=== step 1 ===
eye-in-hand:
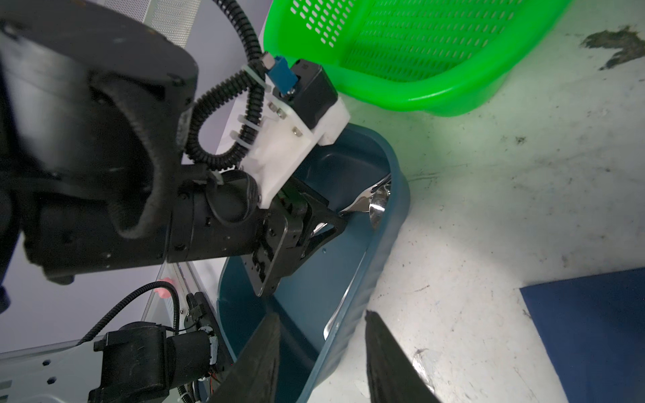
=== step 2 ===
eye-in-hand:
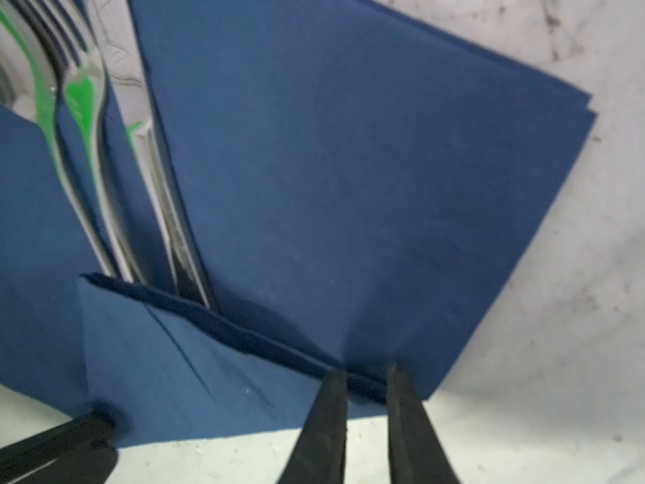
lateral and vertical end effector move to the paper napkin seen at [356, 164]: Left: 0.00 meters, up: 0.06 meters
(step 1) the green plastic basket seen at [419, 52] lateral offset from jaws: Right: 0.11 meters
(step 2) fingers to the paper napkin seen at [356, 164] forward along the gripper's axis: 0.02 meters
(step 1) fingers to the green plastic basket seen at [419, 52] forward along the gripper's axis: 0.21 meters
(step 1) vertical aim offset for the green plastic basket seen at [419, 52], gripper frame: Up: 0.11 meters
